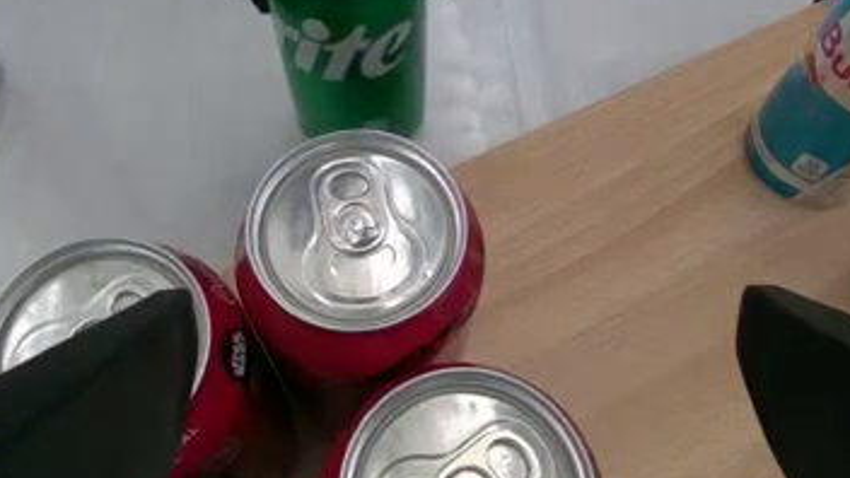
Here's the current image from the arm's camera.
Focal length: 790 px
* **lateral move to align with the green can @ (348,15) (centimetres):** 2.9 left
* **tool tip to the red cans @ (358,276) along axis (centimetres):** 7.3
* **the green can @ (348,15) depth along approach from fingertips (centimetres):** 20.0
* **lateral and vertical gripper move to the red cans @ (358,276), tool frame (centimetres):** 2.0 left / 2.6 down
